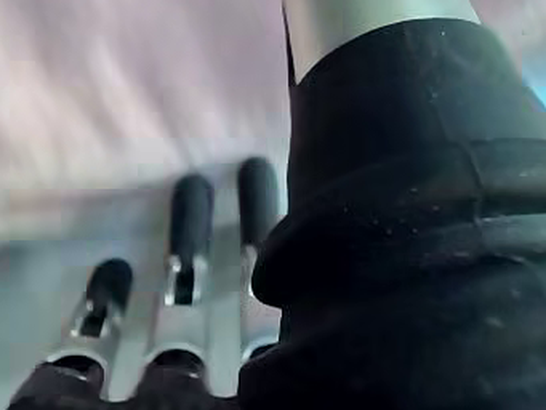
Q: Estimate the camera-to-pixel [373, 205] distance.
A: 0.063 m.
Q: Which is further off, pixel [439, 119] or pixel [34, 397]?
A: Pixel [34, 397].
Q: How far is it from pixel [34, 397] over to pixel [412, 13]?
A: 0.092 m.
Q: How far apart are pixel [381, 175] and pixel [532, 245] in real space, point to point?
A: 0.019 m.
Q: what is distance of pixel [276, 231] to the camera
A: 0.070 m.
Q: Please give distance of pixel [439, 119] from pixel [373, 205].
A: 0.016 m.
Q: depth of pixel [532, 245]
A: 0.059 m.
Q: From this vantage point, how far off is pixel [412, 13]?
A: 0.073 m.
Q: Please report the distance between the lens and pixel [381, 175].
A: 0.064 m.
